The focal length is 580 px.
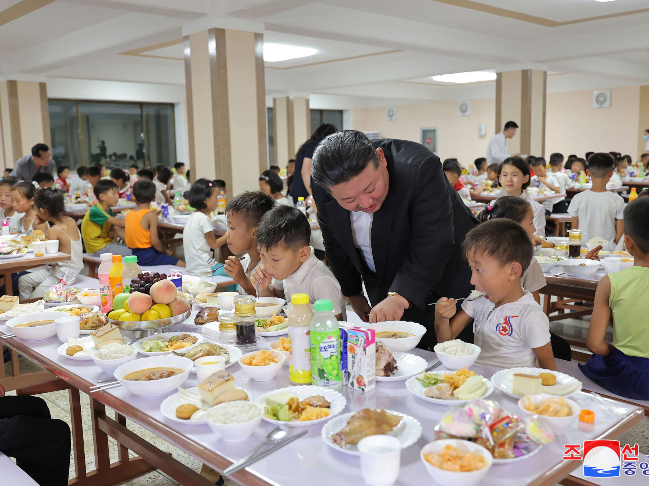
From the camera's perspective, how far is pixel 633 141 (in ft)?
46.1

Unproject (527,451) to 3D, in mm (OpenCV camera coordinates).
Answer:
(384, 396, 1093)

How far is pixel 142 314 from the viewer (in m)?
1.89

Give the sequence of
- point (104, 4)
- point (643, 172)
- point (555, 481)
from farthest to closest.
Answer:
point (643, 172)
point (104, 4)
point (555, 481)

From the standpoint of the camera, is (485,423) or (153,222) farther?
(153,222)

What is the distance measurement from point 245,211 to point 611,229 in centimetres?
295

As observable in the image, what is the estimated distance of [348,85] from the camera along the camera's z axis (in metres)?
12.4

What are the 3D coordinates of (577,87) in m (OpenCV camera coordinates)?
(6.47, -3.97, 14.69)

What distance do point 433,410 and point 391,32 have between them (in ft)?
24.0

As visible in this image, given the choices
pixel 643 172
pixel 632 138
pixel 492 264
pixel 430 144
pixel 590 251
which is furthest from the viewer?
pixel 430 144

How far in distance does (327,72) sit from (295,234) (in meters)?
10.9

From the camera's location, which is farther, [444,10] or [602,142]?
[602,142]

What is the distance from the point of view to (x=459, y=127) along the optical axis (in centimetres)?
1689

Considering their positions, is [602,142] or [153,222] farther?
[602,142]

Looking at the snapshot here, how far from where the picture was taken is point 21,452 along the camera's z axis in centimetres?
184

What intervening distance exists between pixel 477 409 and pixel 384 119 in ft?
58.7

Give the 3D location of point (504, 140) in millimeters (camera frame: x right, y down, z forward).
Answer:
(2807, -1606, 8979)

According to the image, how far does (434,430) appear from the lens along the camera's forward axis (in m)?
1.15

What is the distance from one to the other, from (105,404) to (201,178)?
4.36 meters

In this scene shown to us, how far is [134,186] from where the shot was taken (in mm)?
4741

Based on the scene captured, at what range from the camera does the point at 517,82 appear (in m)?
9.56

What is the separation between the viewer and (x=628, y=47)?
8.51 meters

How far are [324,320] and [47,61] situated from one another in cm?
954
